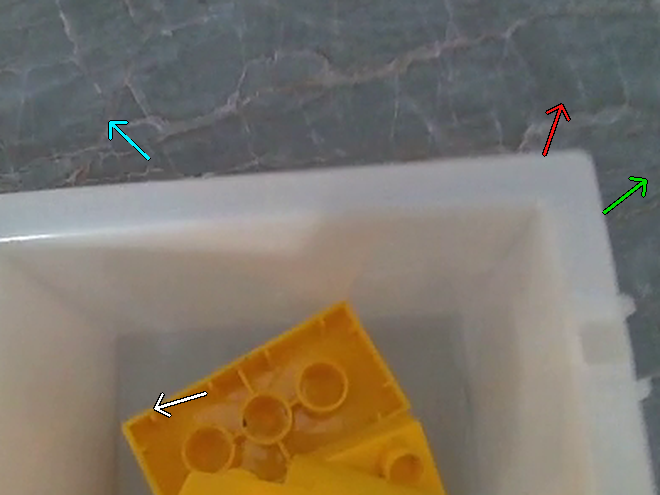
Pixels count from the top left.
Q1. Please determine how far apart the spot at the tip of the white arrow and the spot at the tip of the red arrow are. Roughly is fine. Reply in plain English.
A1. The actual distance between the spot at the tip of the white arrow and the spot at the tip of the red arrow is close to 15cm.

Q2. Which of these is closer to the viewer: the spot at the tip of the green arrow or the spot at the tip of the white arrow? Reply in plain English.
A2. Looking at the spot at the tip of the green arrow and the spot at the tip of the white arrow, the camera sits closer to the spot at the tip of the white arrow.

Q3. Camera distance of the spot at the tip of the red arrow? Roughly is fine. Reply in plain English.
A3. From the lens, the spot at the tip of the red arrow is about 22cm away.

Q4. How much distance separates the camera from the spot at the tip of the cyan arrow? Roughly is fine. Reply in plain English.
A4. Relative to the camera, the spot at the tip of the cyan arrow sits at a depth of 22cm.

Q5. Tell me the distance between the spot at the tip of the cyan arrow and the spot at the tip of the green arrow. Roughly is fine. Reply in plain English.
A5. The real-world distance between the spot at the tip of the cyan arrow and the spot at the tip of the green arrow is approximately 17cm.

